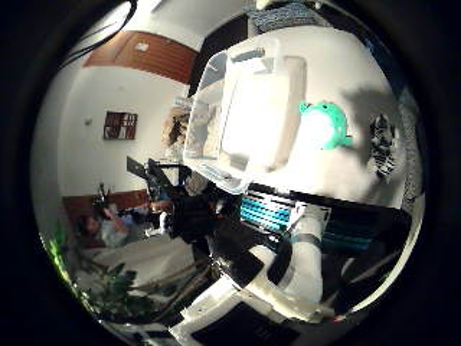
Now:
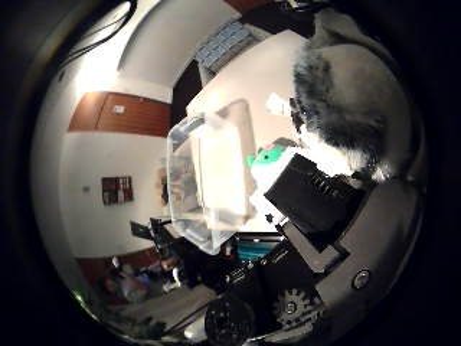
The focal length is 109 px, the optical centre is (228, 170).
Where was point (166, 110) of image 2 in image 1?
[192, 57]
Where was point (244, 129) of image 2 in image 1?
[296, 81]
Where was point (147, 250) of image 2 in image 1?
[137, 191]
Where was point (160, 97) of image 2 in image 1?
[189, 43]
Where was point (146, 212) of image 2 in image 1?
[145, 153]
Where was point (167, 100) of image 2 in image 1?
[196, 47]
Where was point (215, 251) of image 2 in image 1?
[239, 189]
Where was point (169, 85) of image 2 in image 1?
[202, 34]
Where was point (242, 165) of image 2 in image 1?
[285, 113]
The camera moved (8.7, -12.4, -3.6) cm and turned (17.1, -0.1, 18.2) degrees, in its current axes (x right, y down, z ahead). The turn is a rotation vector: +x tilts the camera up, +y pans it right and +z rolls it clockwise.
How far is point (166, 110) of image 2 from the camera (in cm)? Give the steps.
Same point in image 1: (192, 57)
Lens distortion: too large to triangulate
Depth ≈ 286.0 cm
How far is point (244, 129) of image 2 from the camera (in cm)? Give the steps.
Same point in image 1: (296, 81)
Lens distortion: too large to triangulate
Depth ≈ 40.2 cm
